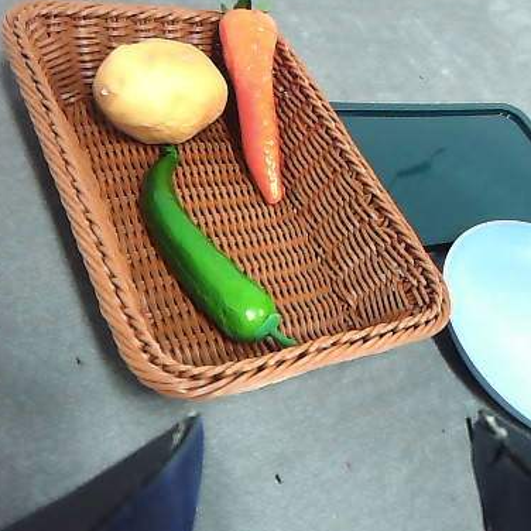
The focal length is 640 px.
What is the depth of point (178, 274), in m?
0.369
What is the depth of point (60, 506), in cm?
9.1
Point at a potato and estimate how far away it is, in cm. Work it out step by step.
Location: (161, 91)
Opposite edges: (118, 130), (198, 50)
Size in the image = sqrt((198 - 118)^2 + (130 - 50)^2) = 113 px
Real size ≈ 7.5 cm
Depth = focal length * real size / size in the image = 640 * 7.5 / 113 = 42.5 cm
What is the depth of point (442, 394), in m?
0.416
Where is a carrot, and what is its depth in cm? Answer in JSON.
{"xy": [254, 71], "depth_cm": 43.7}
